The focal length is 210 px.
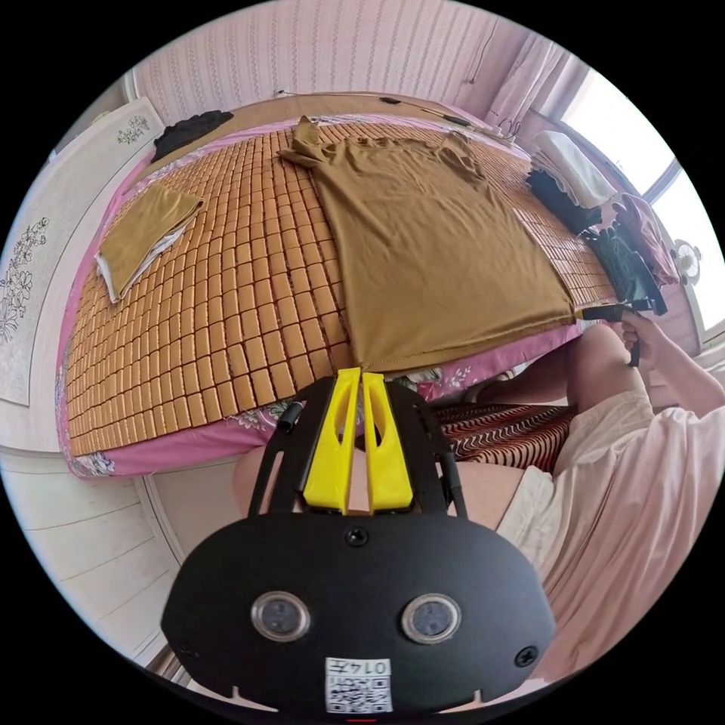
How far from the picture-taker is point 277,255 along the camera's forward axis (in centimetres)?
30.3

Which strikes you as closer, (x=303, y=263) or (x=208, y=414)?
(x=208, y=414)

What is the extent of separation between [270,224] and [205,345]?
0.803ft

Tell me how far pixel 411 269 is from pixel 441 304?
76 millimetres

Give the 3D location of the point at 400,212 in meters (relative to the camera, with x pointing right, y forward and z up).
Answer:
(0.069, 0.352, 0.309)

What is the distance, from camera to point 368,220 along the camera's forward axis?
336 mm

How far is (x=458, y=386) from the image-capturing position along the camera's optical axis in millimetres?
323

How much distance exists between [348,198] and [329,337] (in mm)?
307

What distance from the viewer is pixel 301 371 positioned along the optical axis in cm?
26.8

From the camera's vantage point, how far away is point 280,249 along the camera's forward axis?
306mm

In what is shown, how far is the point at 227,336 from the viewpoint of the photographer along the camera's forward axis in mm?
267

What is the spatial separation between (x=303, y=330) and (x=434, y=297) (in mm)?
204

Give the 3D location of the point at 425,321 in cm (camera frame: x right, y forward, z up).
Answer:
(8.8, 30.3, 7.0)

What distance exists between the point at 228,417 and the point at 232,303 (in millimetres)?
169

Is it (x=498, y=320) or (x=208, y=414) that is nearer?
(x=208, y=414)

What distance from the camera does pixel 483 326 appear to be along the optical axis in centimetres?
31.2

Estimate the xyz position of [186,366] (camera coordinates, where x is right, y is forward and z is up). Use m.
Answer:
(-0.268, 0.250, 0.003)

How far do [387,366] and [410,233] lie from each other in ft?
0.851

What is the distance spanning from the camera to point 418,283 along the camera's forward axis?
12.43 inches

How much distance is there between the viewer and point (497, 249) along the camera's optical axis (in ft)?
1.181
